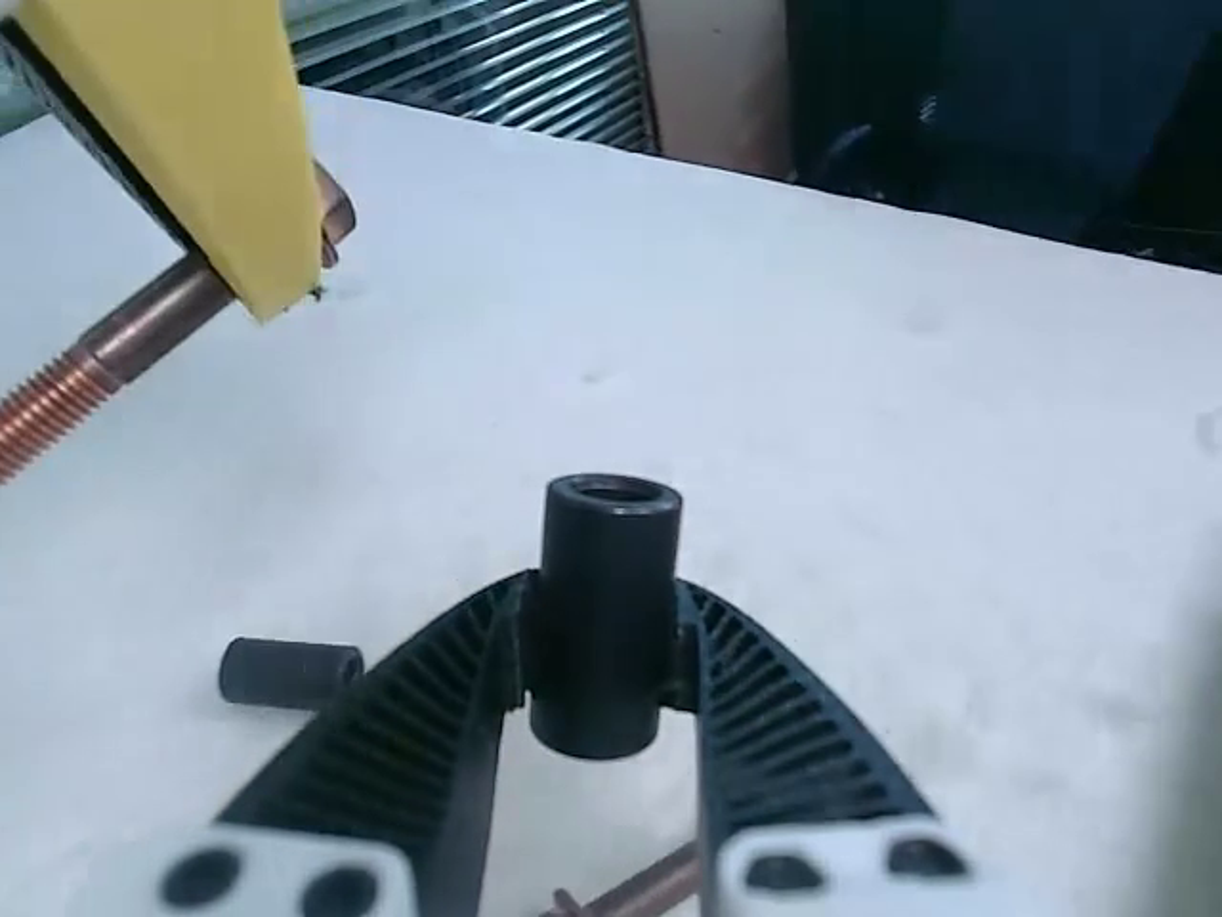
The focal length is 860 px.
**what length is the black sleeve
(in m)**
0.042 metres

**I'm about to grab the black sleeve. How wide is it (m)?**
0.021 metres

